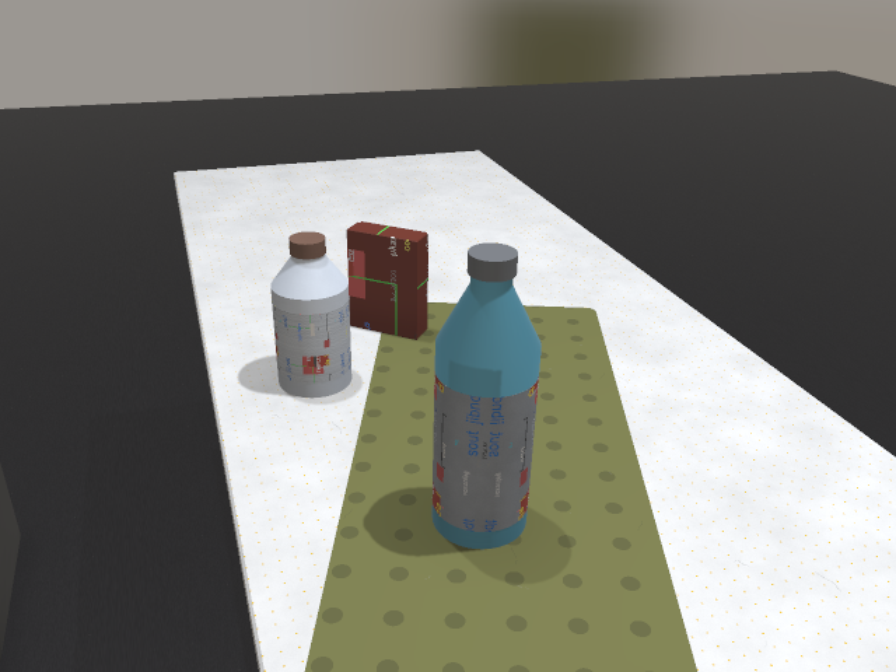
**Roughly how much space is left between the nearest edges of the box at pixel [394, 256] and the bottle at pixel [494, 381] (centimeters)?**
23 cm

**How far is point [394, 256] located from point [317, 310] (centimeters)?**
13 cm

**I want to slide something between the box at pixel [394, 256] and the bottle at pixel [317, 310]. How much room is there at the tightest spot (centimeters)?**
7 cm

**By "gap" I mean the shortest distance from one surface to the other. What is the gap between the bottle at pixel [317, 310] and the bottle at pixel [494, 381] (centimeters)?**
17 cm

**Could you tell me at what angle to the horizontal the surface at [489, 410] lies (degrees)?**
90°

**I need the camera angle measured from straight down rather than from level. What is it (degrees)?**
62°

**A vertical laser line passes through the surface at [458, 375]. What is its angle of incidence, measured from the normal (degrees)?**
90°

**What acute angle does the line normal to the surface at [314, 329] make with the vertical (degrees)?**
90°

